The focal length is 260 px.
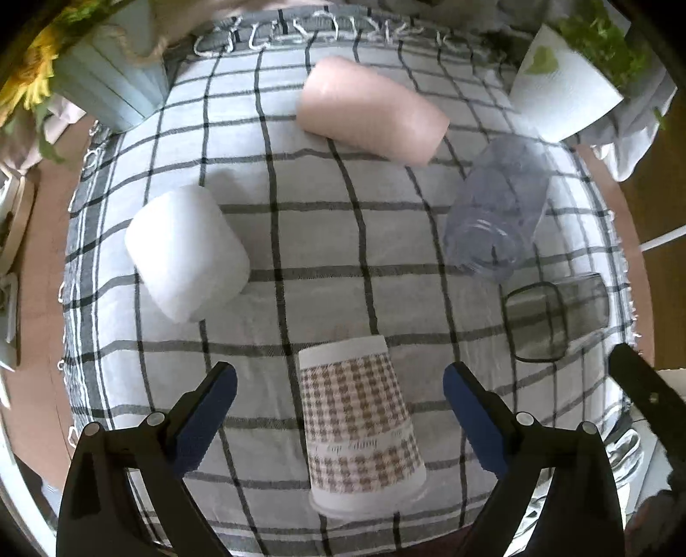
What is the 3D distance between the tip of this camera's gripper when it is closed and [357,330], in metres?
0.048

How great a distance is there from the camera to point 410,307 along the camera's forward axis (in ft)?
0.594

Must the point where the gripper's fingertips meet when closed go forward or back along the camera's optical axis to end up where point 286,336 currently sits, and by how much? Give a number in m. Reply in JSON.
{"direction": "forward", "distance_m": 0.041}

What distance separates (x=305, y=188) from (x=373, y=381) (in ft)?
0.483

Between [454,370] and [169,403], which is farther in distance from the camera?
[169,403]

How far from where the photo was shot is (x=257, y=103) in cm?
20.6

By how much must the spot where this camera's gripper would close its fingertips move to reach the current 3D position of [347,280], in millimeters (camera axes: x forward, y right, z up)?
(51, 5, 42)

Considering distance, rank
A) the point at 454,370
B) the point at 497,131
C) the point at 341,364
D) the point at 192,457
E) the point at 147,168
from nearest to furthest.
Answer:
the point at 192,457 → the point at 454,370 → the point at 341,364 → the point at 147,168 → the point at 497,131

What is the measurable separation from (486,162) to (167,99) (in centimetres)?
35.0

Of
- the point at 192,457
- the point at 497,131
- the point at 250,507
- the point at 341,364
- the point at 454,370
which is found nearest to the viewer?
the point at 192,457

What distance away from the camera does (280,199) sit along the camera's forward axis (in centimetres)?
18.8

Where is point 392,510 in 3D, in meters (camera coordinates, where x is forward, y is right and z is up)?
(0.095, 0.026, -0.109)

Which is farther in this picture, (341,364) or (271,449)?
(271,449)

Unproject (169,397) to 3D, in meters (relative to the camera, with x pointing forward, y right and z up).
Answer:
(0.155, -0.128, -0.080)

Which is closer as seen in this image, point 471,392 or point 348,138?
point 471,392

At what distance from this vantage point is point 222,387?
94mm

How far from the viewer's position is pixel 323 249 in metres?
0.184

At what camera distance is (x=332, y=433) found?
11.2 centimetres

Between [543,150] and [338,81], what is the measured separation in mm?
289

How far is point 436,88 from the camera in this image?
231mm

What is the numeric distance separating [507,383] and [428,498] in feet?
0.381

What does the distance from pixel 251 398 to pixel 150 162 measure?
23.9cm

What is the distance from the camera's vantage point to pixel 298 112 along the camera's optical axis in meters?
0.161

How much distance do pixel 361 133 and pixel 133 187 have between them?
0.705ft

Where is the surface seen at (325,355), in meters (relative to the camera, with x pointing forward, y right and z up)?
(0.126, -0.007, -0.032)

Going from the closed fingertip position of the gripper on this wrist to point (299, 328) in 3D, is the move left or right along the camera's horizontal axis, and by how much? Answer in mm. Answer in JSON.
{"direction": "left", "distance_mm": 27}

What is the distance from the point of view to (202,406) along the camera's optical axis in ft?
0.254
